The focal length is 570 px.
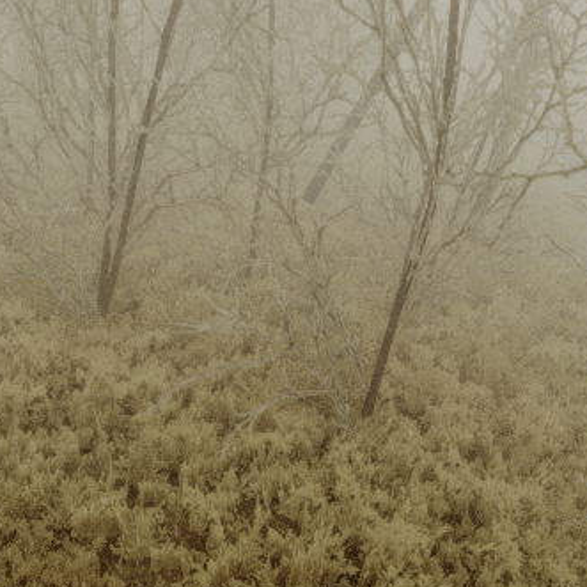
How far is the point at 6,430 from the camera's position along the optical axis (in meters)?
5.97

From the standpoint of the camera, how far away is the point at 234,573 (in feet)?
16.6

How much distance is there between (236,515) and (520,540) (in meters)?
2.62

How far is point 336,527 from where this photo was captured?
5.45 meters

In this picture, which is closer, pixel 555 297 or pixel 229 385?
pixel 229 385

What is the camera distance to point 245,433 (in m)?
6.56

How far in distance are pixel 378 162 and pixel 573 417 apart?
9.96 metres

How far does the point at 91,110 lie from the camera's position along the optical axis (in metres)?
9.17

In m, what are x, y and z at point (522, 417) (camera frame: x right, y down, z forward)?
(2.87, 1.52, 6.93)

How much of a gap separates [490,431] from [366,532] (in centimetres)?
222

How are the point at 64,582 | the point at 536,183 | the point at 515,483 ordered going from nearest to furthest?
the point at 64,582 < the point at 515,483 < the point at 536,183

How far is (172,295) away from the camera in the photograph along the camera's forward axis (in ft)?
26.6

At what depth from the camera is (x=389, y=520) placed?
5763mm

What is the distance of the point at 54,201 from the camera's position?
6941mm

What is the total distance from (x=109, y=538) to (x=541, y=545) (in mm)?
4025

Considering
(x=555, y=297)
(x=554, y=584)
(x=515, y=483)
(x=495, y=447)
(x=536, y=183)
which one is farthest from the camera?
(x=536, y=183)

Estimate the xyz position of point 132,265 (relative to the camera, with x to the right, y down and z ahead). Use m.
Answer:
(-2.35, -0.47, 8.85)

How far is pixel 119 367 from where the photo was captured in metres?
6.85

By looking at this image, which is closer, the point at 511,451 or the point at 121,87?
the point at 121,87

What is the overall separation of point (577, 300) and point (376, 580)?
24.1 feet

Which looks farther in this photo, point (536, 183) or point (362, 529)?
point (536, 183)

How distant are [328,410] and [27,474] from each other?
292cm
